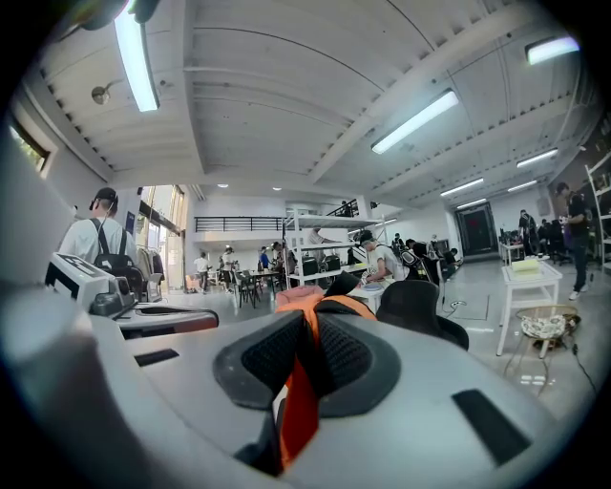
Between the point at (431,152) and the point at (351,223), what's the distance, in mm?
approximately 2156 millimeters
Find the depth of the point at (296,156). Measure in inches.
approximately 86.4 inches
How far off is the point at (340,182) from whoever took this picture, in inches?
approximately 124.5 inches
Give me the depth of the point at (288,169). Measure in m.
approximately 2.556 meters
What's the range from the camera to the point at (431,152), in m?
approximately 1.973 meters
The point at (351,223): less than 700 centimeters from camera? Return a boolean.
true
